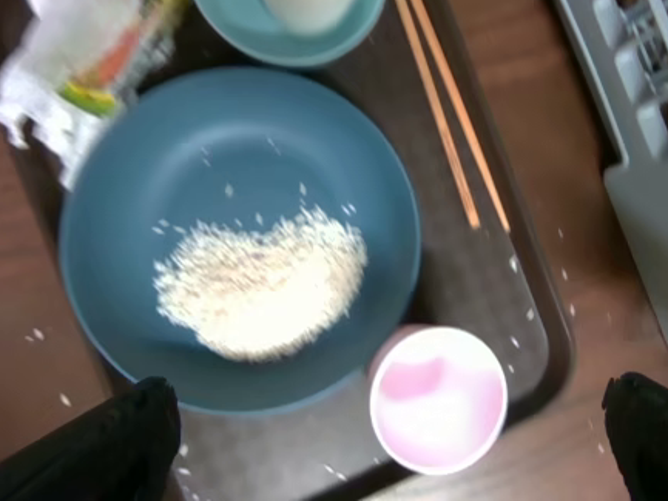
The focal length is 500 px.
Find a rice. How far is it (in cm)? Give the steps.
Pixel: (256, 287)
Edges: (158, 303), (363, 272)
Span in pixels = √((363 - 158)² + (303 - 272)²) = 207 px
True span ≈ 13.3 cm
Depth = focal length × true span / span in pixels = 500 × 13.3 / 207 = 32.1 cm
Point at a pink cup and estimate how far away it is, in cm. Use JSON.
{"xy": [438, 398], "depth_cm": 30.1}
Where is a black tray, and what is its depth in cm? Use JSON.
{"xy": [304, 453], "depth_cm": 33.7}
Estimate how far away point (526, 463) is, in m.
0.369
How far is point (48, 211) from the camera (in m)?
0.314
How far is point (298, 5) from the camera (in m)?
0.283
